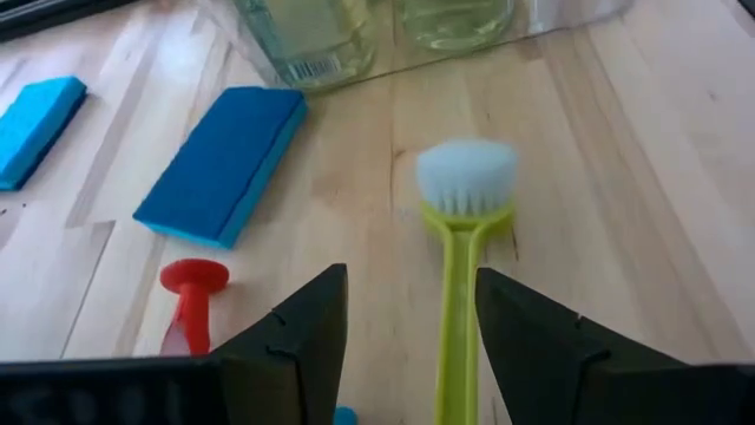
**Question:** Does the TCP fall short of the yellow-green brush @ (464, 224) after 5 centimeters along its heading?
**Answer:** no

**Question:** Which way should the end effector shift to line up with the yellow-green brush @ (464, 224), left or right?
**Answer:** The yellow-green brush @ (464, 224)? right.

